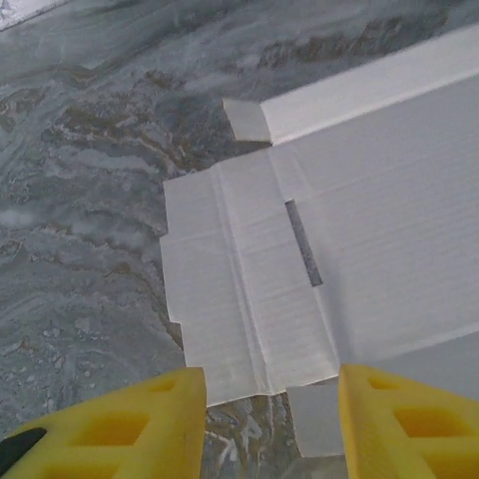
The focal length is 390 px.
Query: With 5.4 cm more along my pointing direction, would I still be short of the cardboard located at x=430, y=192? True or false?
Result: True.
Query: Is the cardboard located at x=430, y=192 on the left or right of the gripper as seen in the photo? Reply in plain English.
Result: Right, I think.
Query: In the wrist-mounted camera's frame, is an up or a down shift needed to point at the cardboard located at x=430, y=192? Reply in plain English.
Result: The answer is up.
